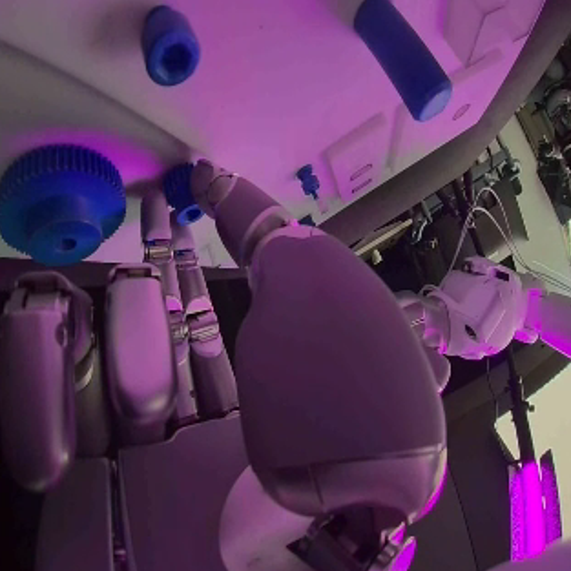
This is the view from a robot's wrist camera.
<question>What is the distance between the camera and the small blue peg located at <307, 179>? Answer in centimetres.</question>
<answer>17.9</answer>
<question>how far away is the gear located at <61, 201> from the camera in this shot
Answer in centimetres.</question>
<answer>6.6</answer>
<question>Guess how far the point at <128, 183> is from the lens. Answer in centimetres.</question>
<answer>9.9</answer>
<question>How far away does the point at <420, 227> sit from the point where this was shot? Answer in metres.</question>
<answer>1.358</answer>
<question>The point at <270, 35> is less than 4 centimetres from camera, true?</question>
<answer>no</answer>
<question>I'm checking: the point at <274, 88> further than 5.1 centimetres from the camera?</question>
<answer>yes</answer>
